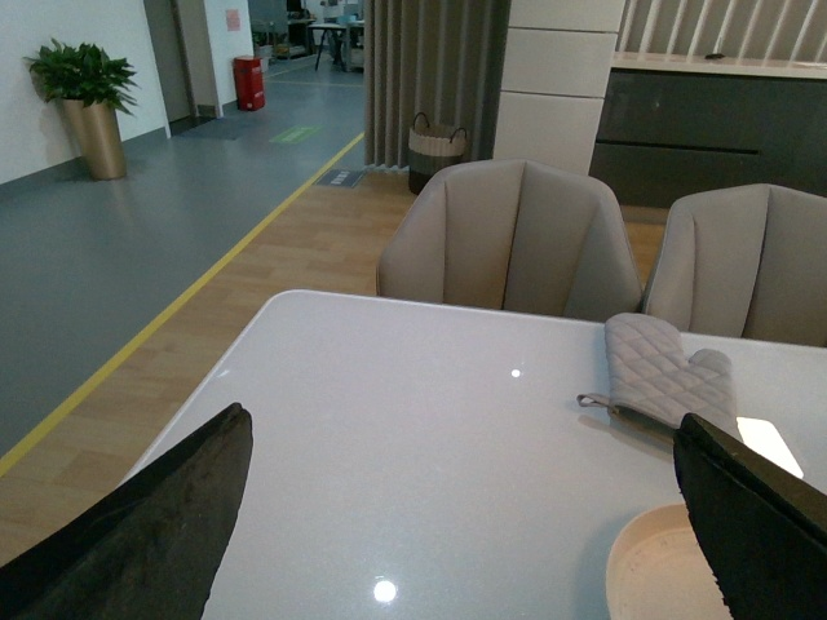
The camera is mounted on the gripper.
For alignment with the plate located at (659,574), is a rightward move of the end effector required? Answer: Yes.
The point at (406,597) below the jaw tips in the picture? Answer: Yes.
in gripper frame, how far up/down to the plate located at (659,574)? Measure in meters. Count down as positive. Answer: 0.337
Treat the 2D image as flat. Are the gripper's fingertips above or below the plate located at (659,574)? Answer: Above.
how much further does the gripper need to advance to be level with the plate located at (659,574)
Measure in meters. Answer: 0.189
